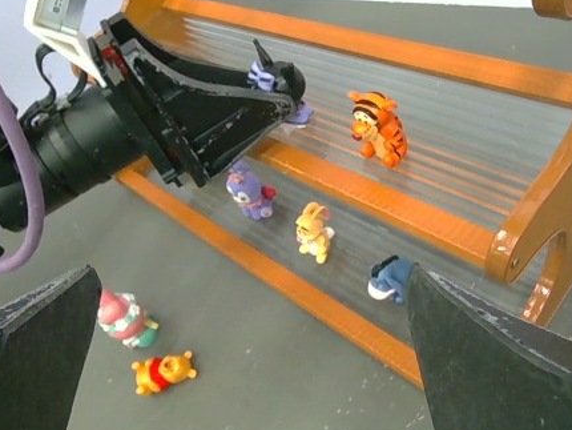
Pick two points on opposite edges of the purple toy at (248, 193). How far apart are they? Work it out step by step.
Actual size ~ 3.1 cm
Edges: (238, 205), (260, 181)
Apparent size = sqrt((260 - 238)**2 + (205 - 181)**2) = 33 px
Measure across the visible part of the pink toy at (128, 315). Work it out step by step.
Actual size ~ 3.6 cm
Edges: (110, 334), (139, 305)
Apparent size = sqrt((139 - 110)**2 + (334 - 305)**2) = 41 px
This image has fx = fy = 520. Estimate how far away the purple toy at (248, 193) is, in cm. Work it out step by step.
Distance from the camera = focal length * actual size / apparent size = 520 * 3.1 / 33 = 48.8 cm
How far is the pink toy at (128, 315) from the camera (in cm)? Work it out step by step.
Distance from the camera = focal length * actual size / apparent size = 520 * 3.6 / 41 = 45.7 cm
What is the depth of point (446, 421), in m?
0.119
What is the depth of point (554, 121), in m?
0.315
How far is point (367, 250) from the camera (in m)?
0.479
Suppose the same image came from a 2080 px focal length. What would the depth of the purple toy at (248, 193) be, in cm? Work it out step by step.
Distance from the camera = focal length * actual size / apparent size = 2080 * 3.1 / 33 = 195.4 cm
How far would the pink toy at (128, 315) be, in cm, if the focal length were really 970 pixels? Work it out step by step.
Distance from the camera = focal length * actual size / apparent size = 970 * 3.6 / 41 = 85.2 cm
